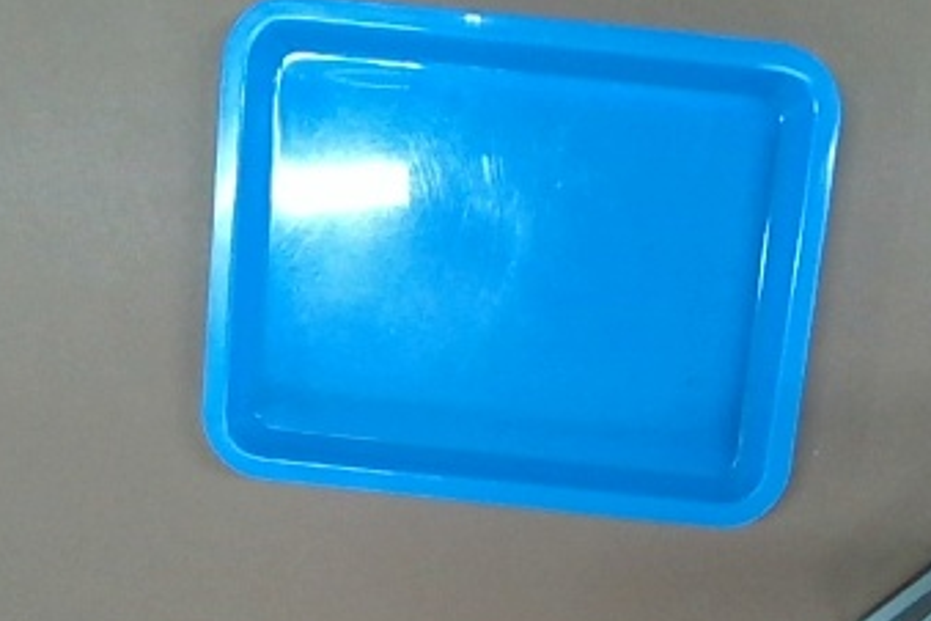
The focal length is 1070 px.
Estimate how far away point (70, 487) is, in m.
0.64
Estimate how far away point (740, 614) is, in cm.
64.5
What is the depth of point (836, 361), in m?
0.62
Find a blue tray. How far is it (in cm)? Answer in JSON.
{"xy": [514, 243], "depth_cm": 61.1}
